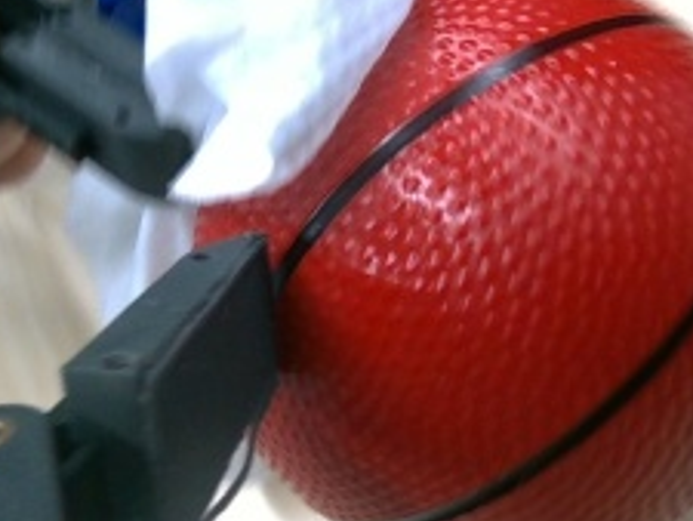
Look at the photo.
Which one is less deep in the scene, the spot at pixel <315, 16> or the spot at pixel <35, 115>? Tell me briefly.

The spot at pixel <315, 16>, it seems.

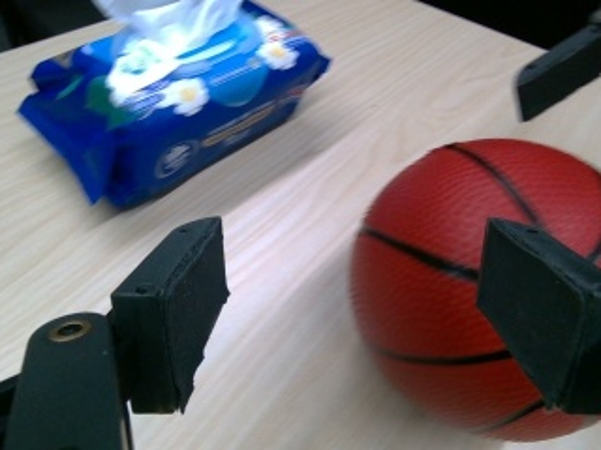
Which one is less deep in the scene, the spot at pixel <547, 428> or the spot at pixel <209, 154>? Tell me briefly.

The spot at pixel <547, 428>, it seems.

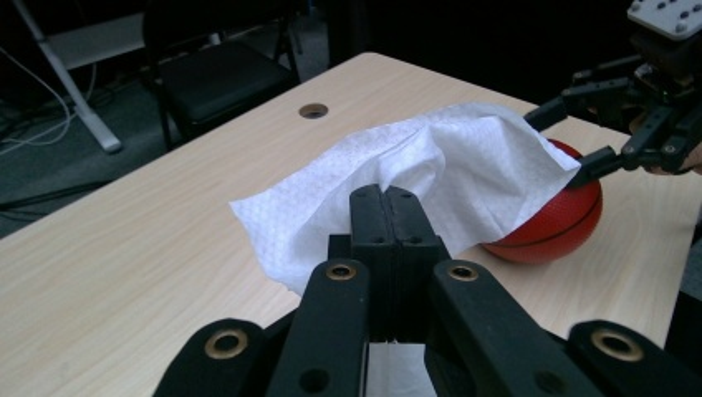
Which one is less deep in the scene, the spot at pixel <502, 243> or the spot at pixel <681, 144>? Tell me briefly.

The spot at pixel <681, 144>, it seems.

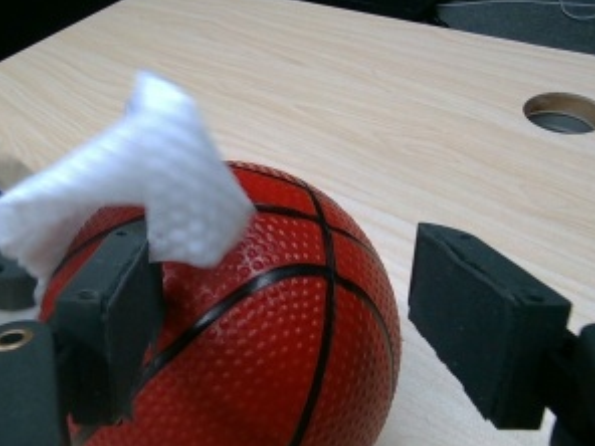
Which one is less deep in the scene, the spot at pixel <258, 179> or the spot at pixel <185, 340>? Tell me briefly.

The spot at pixel <185, 340>, it seems.

